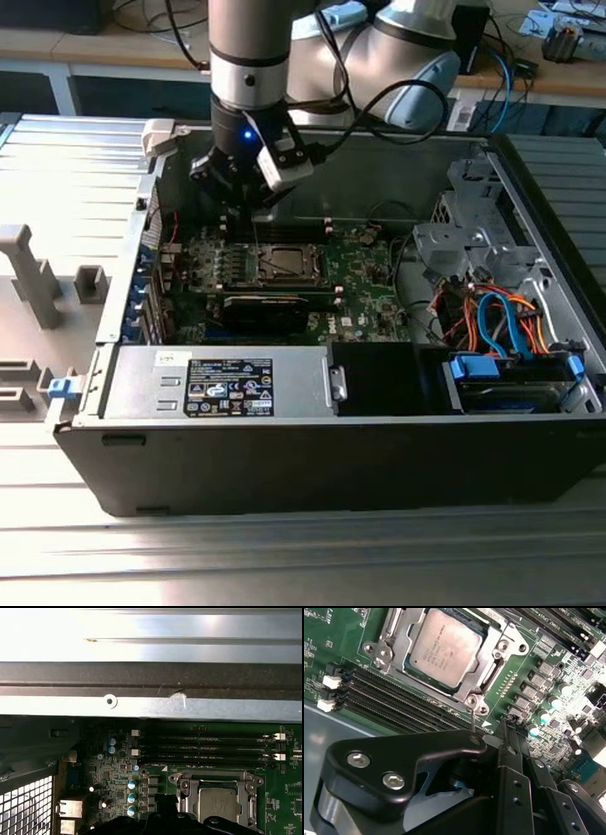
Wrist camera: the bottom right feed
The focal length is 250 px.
[request] Tell me the distance from the camera to the dull silver-grey square cpu @ (x=445, y=650). Answer in centimetres. No need to be exact.
[reply] 17 centimetres
[request] Tell me the width of the dull silver-grey square cpu @ (x=445, y=650) in the real world. Answer in centimetres. No need to be exact.
[reply] 4 centimetres
